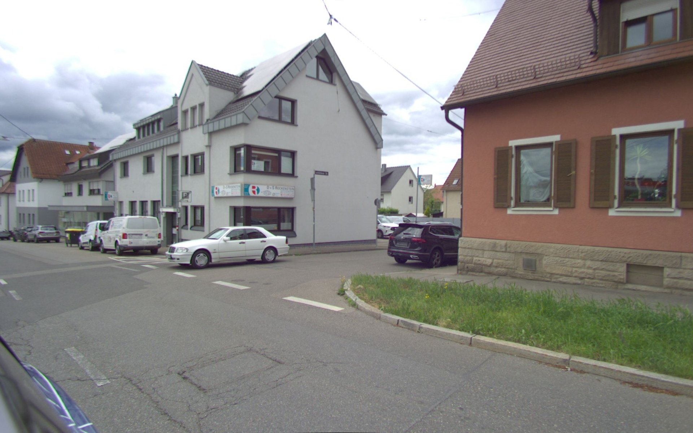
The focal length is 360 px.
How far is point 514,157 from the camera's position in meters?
9.00

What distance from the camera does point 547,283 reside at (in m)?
8.03

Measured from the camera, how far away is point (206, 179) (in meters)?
20.0

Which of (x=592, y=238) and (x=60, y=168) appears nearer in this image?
(x=592, y=238)

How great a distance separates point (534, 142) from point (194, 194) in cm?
1835

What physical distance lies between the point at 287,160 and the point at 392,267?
1015 centimetres

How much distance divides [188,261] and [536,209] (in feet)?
34.3

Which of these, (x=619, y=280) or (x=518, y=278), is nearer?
(x=619, y=280)

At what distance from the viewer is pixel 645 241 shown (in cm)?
725

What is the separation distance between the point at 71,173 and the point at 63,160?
13241 mm

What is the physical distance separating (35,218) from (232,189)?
46568mm

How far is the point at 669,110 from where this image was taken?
697 cm

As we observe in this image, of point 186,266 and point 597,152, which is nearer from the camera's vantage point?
point 597,152

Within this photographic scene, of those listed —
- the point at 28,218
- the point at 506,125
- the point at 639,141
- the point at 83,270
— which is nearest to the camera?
the point at 639,141

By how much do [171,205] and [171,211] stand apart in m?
0.44

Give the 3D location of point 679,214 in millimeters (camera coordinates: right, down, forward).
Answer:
(6465, -13, 6879)

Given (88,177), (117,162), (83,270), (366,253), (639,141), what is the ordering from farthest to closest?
(88,177) > (117,162) > (366,253) > (83,270) > (639,141)

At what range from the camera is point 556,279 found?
8.24m

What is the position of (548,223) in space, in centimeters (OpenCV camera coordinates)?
(486, 20, 846)

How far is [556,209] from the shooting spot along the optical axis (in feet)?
27.3

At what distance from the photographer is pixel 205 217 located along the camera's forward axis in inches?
796

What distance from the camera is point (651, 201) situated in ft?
23.9

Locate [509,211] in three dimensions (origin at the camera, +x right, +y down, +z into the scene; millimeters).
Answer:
(4243, -97, 9063)
